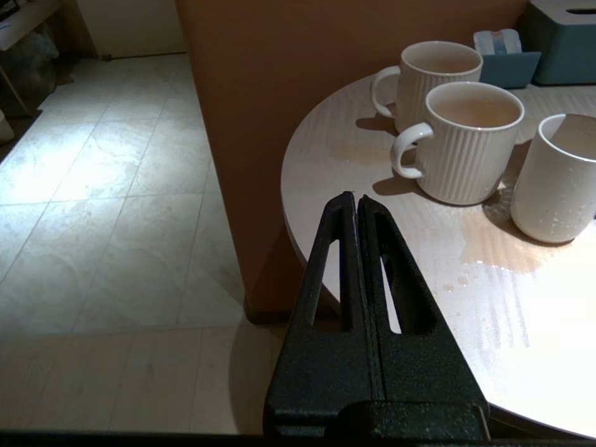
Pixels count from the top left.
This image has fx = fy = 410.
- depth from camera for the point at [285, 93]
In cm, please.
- Depth: 73.4 centimeters.
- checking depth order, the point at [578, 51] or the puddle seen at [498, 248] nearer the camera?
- Looks like the puddle seen at [498, 248].
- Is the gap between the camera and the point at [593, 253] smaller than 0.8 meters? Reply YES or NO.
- YES.
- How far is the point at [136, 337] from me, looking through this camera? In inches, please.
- Close to 47.8 inches.
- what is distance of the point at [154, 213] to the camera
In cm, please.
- Roughly 157.2 centimeters.
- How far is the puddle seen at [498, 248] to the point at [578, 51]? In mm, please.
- 388 millimeters
